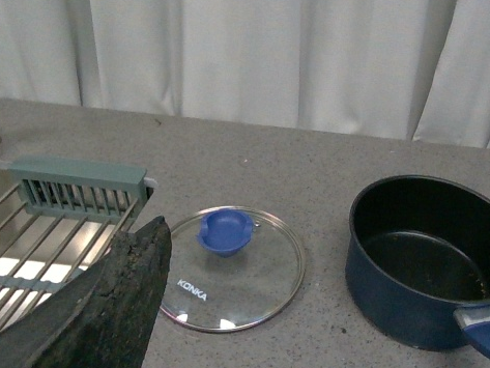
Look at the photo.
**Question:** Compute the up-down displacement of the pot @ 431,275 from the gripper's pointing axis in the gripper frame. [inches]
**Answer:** 10.8 in down

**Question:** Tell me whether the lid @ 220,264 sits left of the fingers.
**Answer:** Yes

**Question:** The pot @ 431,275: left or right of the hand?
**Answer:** Right

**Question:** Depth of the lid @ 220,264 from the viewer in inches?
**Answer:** 18.0 in

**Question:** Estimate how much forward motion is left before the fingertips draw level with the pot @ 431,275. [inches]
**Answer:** 9.8 in

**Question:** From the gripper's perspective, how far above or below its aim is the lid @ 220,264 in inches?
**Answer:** 10.4 in down

